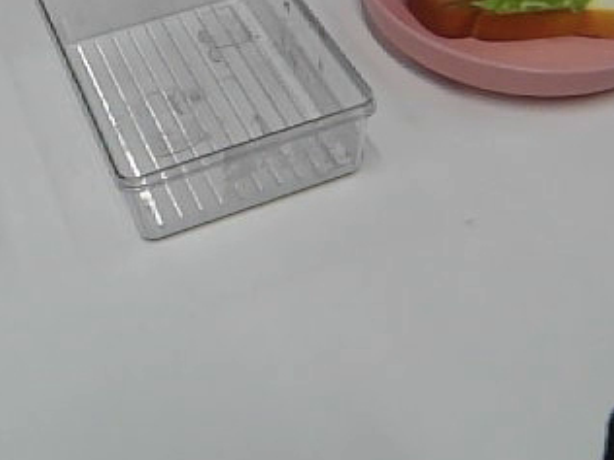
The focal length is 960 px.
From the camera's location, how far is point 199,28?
0.59m

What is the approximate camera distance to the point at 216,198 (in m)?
0.47

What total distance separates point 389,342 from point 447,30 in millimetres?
218

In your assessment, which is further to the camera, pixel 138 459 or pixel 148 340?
pixel 148 340

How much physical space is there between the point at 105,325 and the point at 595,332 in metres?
0.22

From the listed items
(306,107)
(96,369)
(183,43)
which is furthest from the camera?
(183,43)

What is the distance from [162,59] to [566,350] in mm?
290

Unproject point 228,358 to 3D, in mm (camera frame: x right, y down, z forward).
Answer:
(-35, 58, 428)

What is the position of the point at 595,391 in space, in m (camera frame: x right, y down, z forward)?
(0.123, 0.069, 0.414)

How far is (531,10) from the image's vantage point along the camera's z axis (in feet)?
1.80

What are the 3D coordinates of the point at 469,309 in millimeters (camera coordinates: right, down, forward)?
(75, 37, 444)

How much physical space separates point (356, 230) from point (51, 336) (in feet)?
0.51

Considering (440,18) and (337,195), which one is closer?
(337,195)

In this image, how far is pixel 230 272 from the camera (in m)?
0.46

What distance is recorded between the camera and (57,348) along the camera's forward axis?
0.43 m

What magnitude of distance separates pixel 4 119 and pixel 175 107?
3.79 inches

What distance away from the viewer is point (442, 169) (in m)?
0.50

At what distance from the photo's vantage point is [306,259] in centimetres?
46.6

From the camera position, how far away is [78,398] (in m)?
0.41

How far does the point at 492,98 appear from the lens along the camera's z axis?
541mm

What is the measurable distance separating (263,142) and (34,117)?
15.8cm

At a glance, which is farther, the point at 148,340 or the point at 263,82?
the point at 263,82

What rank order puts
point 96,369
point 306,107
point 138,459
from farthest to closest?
point 306,107
point 96,369
point 138,459
